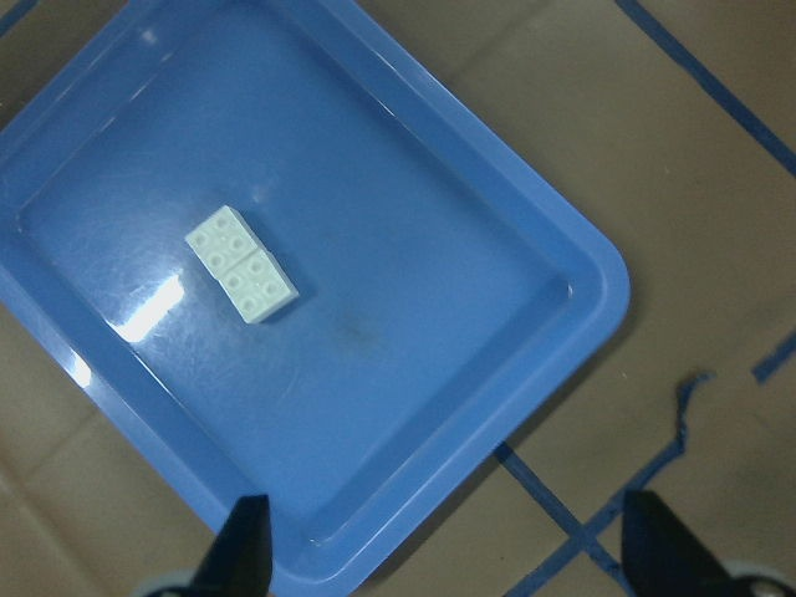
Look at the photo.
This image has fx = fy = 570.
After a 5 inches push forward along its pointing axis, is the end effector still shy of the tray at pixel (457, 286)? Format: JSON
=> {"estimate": true}
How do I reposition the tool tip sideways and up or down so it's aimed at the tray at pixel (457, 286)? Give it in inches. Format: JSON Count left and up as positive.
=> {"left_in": -0.8, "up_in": 1.9}
